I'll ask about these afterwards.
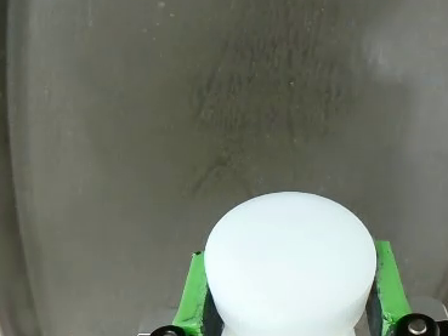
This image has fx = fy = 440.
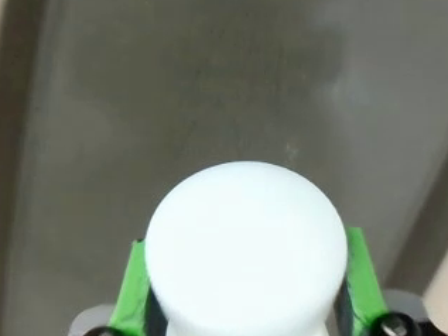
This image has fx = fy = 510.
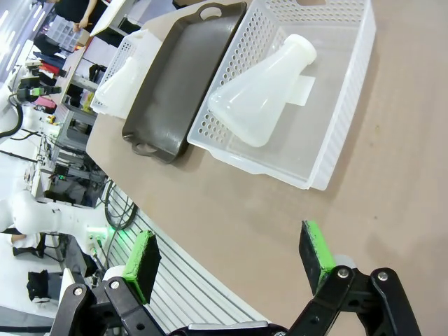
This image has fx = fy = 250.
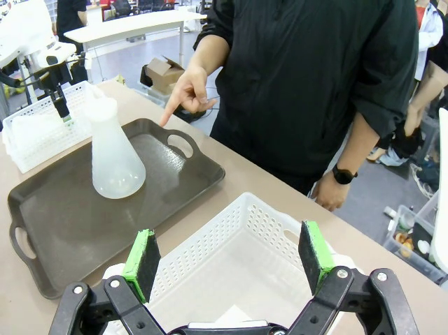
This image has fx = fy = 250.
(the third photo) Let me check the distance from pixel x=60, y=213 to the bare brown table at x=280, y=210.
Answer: 31.1 in.
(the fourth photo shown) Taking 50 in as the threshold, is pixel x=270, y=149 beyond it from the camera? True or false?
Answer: False.
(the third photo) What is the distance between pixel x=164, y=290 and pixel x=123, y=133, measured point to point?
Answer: 17.9 in.
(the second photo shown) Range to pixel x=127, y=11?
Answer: 10.5 in.
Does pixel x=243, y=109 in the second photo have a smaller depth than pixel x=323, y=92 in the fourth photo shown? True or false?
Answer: True.
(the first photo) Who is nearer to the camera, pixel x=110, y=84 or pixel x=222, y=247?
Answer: Pixel x=222, y=247.
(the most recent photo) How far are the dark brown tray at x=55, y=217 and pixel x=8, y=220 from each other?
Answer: 5.1 in.
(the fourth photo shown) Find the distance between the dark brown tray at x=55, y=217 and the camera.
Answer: 15.7 in.
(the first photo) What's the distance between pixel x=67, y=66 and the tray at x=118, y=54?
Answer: 1.0 in.
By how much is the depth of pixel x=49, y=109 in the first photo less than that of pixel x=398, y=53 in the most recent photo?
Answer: 5.6 in.
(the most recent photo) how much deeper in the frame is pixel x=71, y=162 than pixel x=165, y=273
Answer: 6.9 in.
